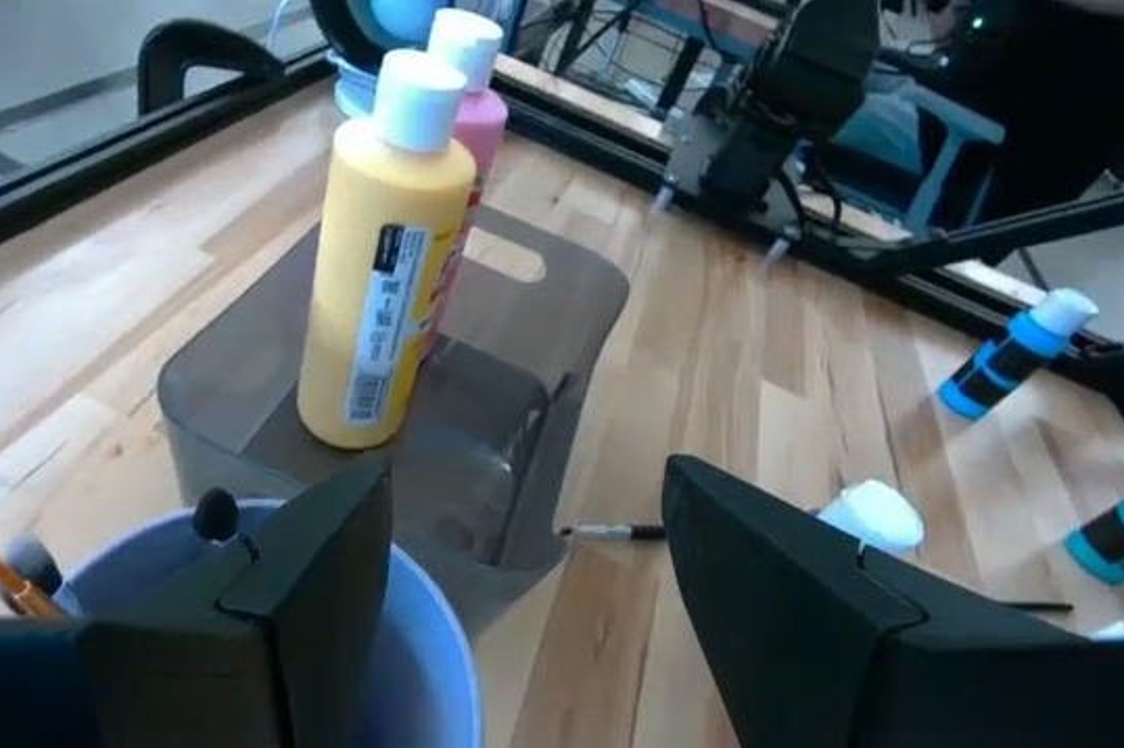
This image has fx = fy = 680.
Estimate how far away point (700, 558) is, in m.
0.089
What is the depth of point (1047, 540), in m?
0.411
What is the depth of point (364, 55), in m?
0.489
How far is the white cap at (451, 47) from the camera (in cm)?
26.6
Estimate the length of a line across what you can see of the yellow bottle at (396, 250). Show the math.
True span ≈ 4.5 cm
Opposite edges: (321, 240), (445, 258)
Apparent span = sqrt((445 - 321)^2 + (258 - 240)^2) = 125 px
